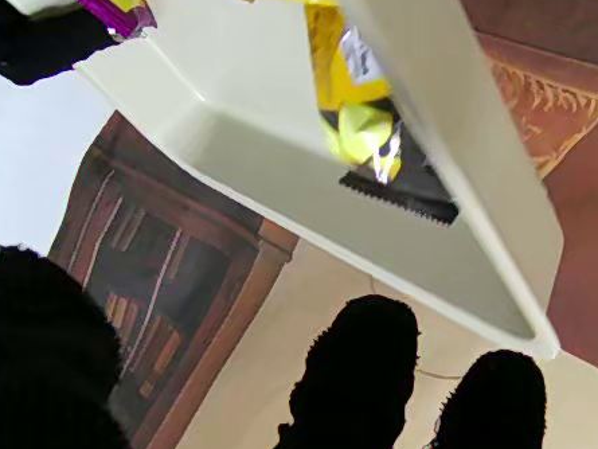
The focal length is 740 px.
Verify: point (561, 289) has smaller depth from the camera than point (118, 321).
yep
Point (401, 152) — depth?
approx. 7.9 inches
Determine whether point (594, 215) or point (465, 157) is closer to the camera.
point (465, 157)
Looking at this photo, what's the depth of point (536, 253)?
approx. 10.0 inches
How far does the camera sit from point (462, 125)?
approx. 8.1 inches
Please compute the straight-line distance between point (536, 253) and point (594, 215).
approx. 24.0 inches
